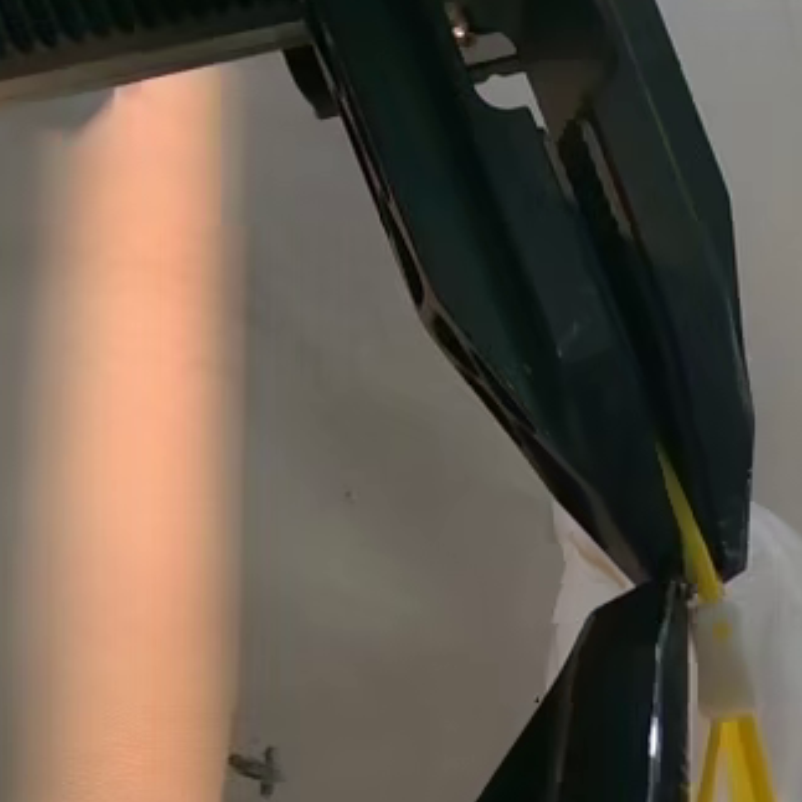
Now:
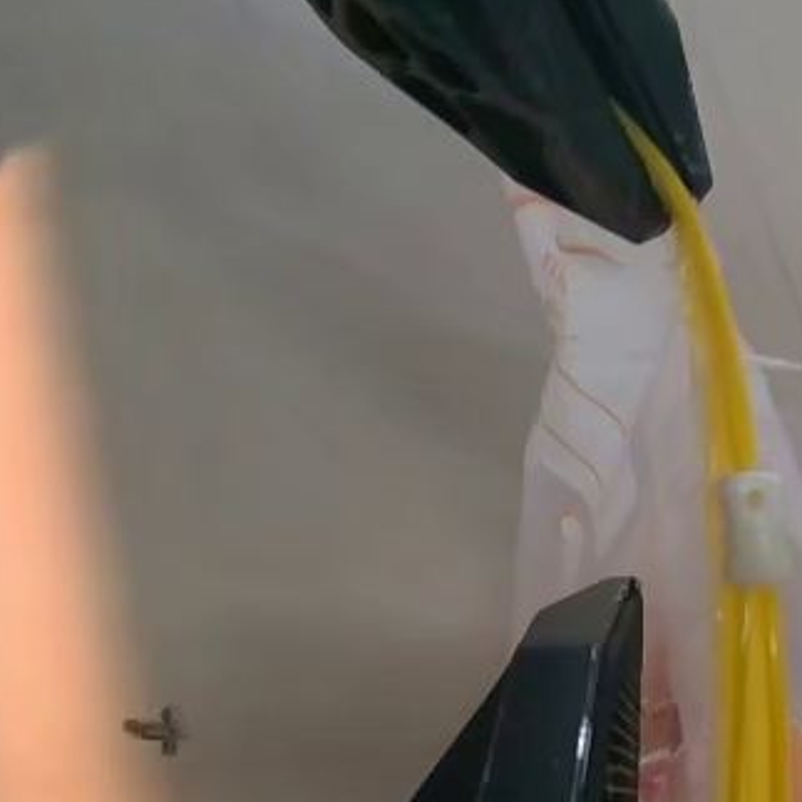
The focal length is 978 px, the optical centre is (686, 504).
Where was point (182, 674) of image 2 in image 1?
[285, 719]
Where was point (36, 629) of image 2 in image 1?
[168, 657]
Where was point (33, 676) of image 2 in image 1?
[160, 702]
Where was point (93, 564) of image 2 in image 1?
[225, 603]
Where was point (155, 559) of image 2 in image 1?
[277, 606]
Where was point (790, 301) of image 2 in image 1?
out of view
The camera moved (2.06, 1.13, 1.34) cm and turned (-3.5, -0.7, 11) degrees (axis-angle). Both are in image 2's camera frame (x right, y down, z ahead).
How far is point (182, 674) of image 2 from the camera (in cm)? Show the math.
In image 1: (285, 719)
Lens distortion: small
Corrected for the turn = (285, 719) rotated by (3.5, 0.7, -11) degrees = (346, 726)
Parallax in x = 346 - 182 = 164 px
Pixels from centre = 346 - 686 = -340 px
Depth = (focal length * move right - pixels from centre * move ahead) / parallax = (978 * 2.06 - (-340) * 1.34) / 164 = (2014.68 - (-455.6)) / 164 = 2470.28 / 164 = 15.1 cm
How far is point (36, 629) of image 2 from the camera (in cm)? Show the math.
In image 1: (168, 657)
Lens distortion: too large to triangulate
Depth ≈ 13.9 cm
